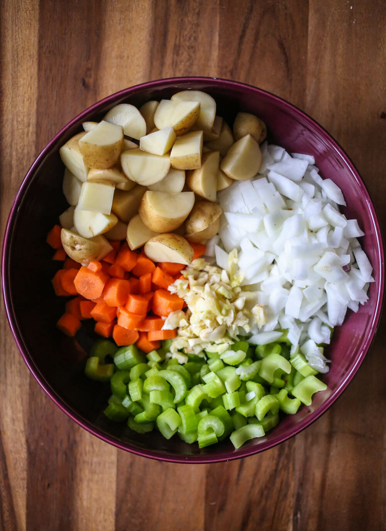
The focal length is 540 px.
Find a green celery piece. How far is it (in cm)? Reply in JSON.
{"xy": [308, 389], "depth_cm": 37.5}
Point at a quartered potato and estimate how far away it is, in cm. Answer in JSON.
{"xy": [165, 210], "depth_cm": 36.9}
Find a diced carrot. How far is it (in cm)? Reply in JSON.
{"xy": [90, 283], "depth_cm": 37.8}
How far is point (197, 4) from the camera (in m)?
0.400
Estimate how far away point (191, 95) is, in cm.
36.6
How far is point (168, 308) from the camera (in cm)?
39.2
